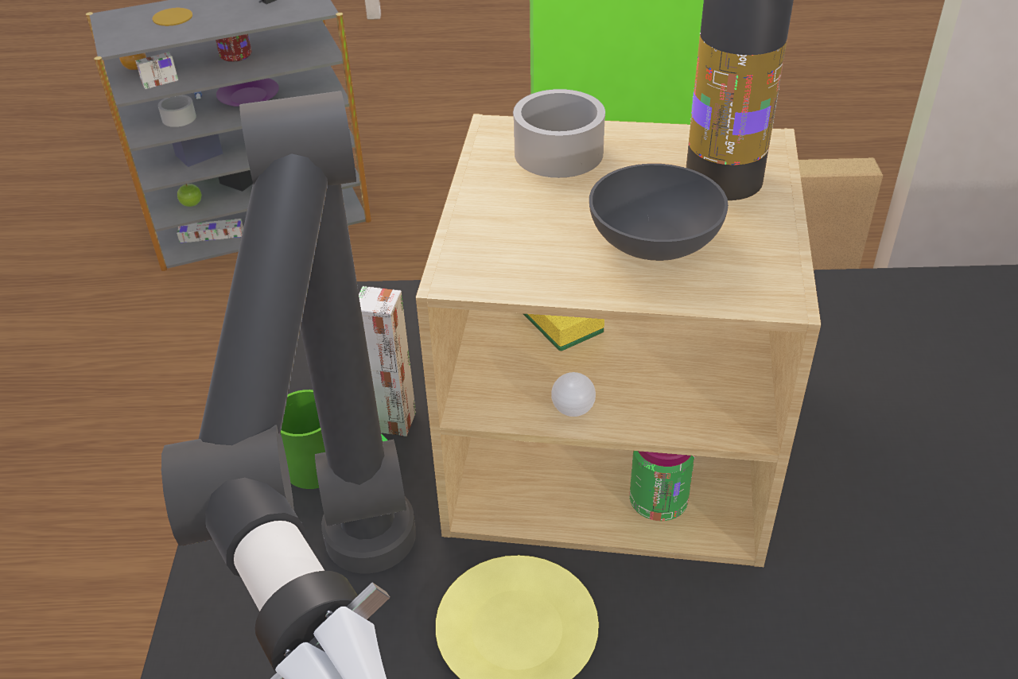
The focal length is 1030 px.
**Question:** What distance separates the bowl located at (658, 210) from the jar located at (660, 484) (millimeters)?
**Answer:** Roughly 288 mm in a straight line.

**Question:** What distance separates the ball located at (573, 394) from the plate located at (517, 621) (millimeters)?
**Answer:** Roughly 240 mm in a straight line.

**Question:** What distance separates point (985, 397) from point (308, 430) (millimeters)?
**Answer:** Roughly 813 mm in a straight line.

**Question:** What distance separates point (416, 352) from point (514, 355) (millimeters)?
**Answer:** Roughly 289 mm in a straight line.

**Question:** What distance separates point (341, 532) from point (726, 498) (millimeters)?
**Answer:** Roughly 417 mm in a straight line.

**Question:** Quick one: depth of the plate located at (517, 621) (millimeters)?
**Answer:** 1024 mm or so.

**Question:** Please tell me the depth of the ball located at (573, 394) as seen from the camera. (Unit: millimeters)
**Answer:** The camera is 972 mm from the ball located at (573, 394).

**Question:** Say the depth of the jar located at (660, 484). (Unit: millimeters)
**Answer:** That's 1059 mm.

